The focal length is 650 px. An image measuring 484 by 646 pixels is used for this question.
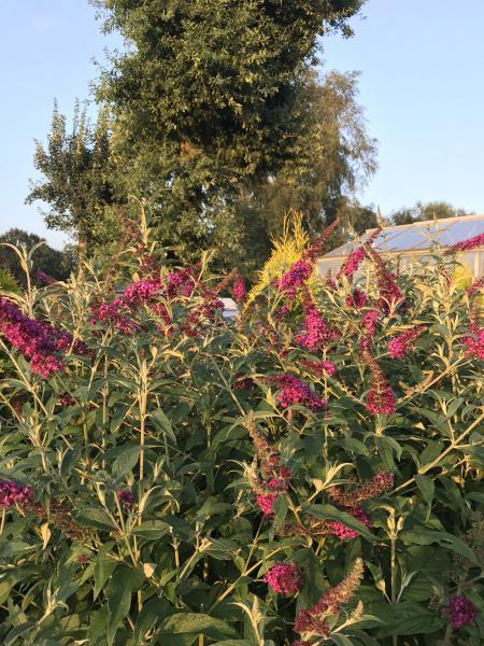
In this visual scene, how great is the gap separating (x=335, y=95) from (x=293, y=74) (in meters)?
18.5

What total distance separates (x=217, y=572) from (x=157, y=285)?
3.79 feet

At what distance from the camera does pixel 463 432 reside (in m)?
2.34

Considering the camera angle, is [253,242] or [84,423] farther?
[253,242]

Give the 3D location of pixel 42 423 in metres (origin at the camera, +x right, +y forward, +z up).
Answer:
(-0.65, 2.13, -0.33)

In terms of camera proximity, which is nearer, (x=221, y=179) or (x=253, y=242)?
(x=221, y=179)

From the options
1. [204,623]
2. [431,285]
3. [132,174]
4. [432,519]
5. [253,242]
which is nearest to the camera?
[204,623]

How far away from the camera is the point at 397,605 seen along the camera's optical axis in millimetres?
1933

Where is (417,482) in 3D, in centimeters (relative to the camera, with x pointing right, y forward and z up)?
(54, 200, -49)

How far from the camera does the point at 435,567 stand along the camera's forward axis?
212 cm

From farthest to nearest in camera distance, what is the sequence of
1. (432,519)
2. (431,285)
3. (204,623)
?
(431,285)
(432,519)
(204,623)

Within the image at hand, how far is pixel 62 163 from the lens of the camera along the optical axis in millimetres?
23469

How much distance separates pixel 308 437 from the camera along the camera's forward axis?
2.11 meters

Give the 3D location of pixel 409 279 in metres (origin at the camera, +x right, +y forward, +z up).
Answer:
(1.01, 3.96, 0.26)

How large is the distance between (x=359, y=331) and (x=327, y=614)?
1.57 meters

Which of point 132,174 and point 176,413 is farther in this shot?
point 132,174

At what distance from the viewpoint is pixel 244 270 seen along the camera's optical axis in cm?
2080

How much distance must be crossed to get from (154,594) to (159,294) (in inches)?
49.8

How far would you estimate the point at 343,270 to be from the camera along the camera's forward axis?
3.47 metres

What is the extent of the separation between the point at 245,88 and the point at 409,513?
18.0 metres

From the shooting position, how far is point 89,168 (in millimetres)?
23672

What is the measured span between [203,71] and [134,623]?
701 inches

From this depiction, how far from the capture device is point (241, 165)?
20938 mm
